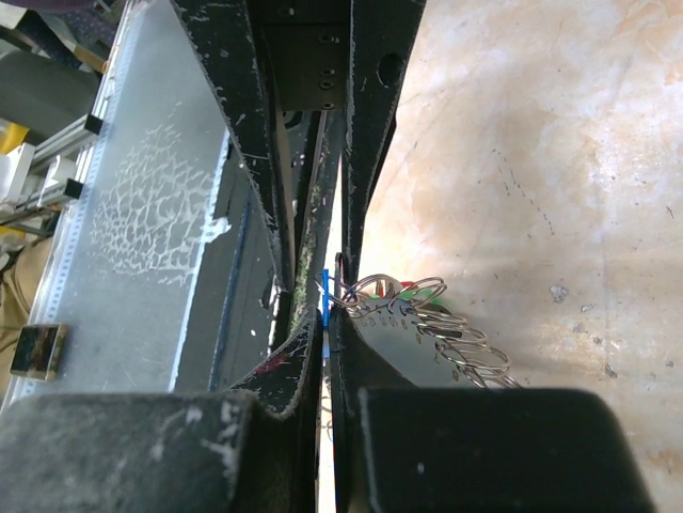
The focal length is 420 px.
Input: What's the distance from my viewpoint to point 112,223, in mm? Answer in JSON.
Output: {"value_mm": 574}
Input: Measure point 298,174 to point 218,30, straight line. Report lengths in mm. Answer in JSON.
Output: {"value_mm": 259}
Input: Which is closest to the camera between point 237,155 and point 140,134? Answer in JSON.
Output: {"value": "point 237,155"}
